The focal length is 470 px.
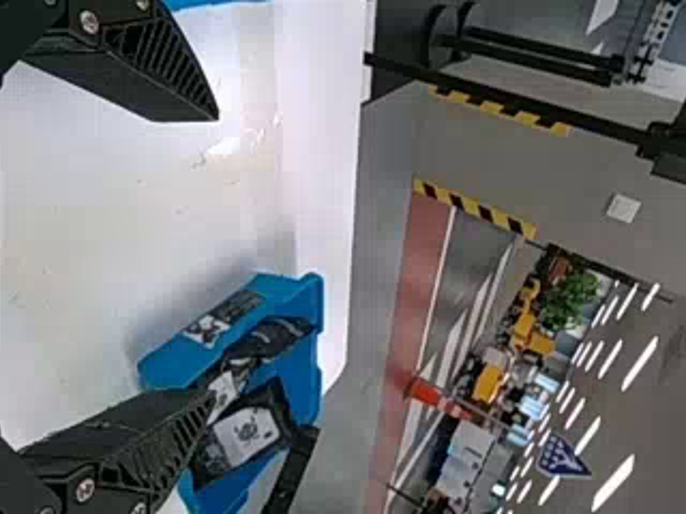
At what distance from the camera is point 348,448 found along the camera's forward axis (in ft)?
13.738

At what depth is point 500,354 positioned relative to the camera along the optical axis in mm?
8707

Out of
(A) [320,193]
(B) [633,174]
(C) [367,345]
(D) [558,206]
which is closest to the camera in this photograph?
(A) [320,193]

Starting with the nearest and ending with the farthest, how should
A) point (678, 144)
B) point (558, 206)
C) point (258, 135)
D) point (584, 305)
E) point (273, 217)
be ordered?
point (258, 135) → point (273, 217) → point (678, 144) → point (558, 206) → point (584, 305)

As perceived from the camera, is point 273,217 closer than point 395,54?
Yes

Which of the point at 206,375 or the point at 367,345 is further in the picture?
the point at 367,345

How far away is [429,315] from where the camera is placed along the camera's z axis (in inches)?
186.25

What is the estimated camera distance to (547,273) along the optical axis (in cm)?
1052.8

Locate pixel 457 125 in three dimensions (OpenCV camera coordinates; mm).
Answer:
(631, -725, 2495)

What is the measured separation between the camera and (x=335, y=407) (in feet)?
11.507

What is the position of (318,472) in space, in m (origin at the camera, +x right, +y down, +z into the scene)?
(-0.191, 1.736, 3.757)

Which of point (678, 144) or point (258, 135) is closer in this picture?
point (258, 135)

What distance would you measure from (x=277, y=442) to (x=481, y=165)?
2.230 meters

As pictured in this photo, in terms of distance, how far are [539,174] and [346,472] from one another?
3437 mm

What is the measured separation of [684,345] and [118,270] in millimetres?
6292

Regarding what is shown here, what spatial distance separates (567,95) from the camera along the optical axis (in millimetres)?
2326

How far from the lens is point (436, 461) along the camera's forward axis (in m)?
8.966

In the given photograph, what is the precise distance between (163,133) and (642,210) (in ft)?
7.671

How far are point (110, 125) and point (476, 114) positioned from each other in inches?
90.96

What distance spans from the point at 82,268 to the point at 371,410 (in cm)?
423.3

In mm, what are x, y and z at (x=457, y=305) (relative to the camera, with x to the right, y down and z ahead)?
(1410, 592, 5588)

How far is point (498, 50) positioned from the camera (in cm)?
219.8

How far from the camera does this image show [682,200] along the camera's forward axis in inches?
77.64
